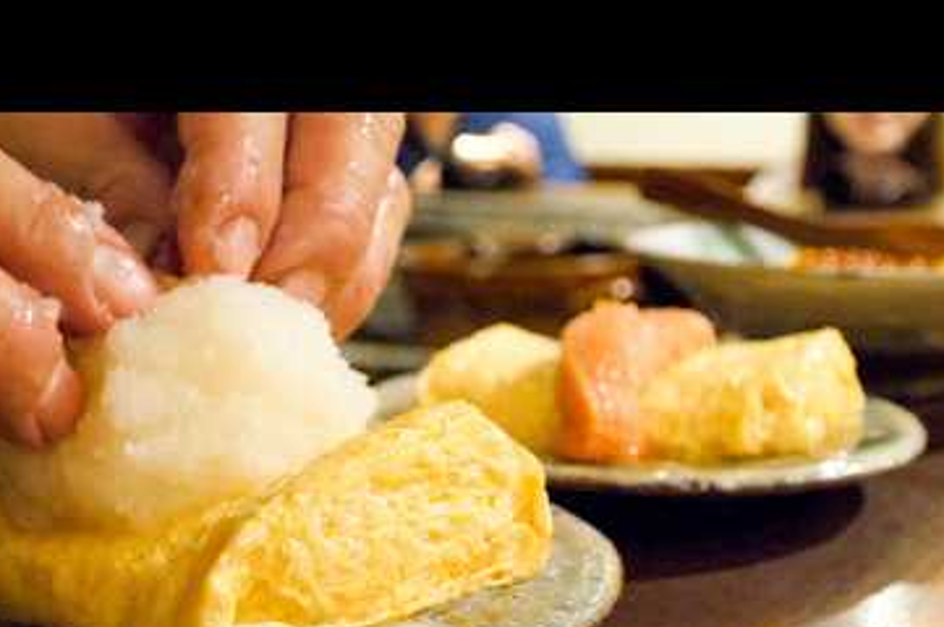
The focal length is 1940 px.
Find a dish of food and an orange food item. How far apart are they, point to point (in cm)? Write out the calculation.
Dish of food: at (670, 403), depth ≈ 57.7 cm
Orange food item: at (618, 374), depth ≈ 58.2 cm
Offset across the image ≈ 1.7 cm
Depth offset = 58.2 - 57.7 = 0.5 cm
Total distance = √(offset across the image² + depth offset²) = √(1.7² + 0.5²) = 1.8 cm
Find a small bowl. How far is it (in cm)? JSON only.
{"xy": [508, 286], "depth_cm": 74.9}
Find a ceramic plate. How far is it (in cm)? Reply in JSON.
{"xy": [728, 479], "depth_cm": 53.9}
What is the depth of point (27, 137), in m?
0.555
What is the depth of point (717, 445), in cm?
57.0
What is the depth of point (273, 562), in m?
0.430
